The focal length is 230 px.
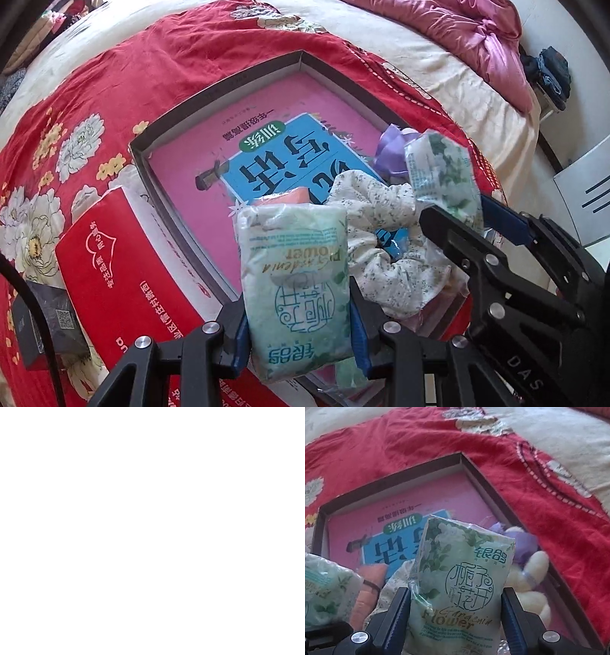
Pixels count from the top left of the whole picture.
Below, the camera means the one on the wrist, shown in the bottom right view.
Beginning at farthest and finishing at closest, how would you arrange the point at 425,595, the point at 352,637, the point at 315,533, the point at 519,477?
the point at 519,477 → the point at 315,533 → the point at 425,595 → the point at 352,637

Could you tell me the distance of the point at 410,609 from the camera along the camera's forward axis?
10.6cm

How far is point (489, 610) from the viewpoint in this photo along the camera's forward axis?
105 millimetres

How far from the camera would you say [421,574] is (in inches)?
4.45

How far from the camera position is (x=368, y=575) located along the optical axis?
0.197 metres

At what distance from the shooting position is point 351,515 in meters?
0.301

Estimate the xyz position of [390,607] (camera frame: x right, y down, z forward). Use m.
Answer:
(-0.030, 0.034, 0.096)

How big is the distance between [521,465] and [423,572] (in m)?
0.250

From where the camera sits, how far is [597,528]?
0.732 ft

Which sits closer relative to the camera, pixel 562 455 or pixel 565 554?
pixel 565 554

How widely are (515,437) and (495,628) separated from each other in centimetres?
36.4

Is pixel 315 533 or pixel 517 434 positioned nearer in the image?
pixel 315 533

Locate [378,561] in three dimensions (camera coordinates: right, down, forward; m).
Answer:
(-0.089, 0.034, 0.247)

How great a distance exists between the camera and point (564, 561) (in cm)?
21.4

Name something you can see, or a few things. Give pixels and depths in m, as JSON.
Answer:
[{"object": "red floral blanket", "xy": [395, 454], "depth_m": 0.404}, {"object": "bed", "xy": [554, 428], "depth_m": 0.407}]

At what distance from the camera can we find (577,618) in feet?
0.509

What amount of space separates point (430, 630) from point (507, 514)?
0.166 m

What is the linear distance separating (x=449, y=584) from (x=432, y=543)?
2.4 centimetres
